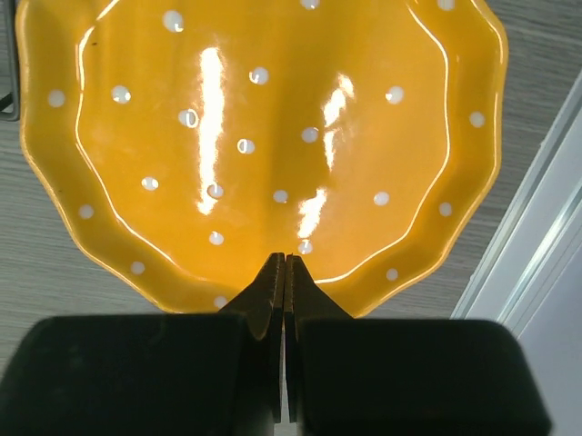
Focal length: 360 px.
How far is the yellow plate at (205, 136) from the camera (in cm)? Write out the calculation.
True size: about 19.5 cm
Edges: (26, 157), (499, 157)
Size in pixels = 499 - 26 = 473 px
Distance = focal length * true size / size in pixels = 360 * 19.5 / 473 = 14.8 cm
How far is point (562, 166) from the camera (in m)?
0.184
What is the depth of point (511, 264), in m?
0.217
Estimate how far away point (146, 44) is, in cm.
14.1
